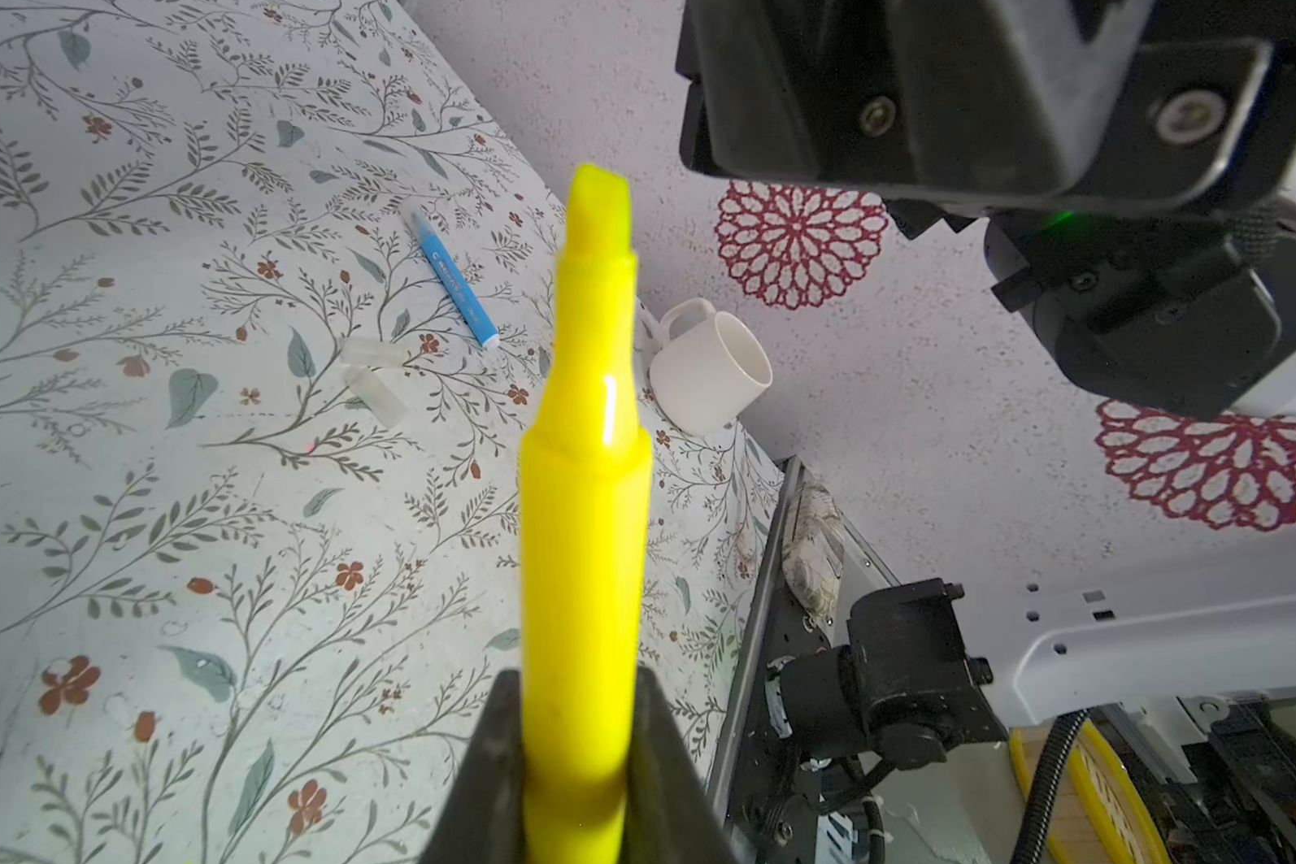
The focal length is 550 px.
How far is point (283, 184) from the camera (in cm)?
36.1
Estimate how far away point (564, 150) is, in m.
0.672
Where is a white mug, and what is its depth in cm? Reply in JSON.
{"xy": [709, 370], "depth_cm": 49.6}
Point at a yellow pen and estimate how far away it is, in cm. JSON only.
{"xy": [584, 462], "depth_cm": 5.7}
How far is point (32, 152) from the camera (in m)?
0.269
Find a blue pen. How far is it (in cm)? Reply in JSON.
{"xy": [481, 326], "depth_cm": 40.3}
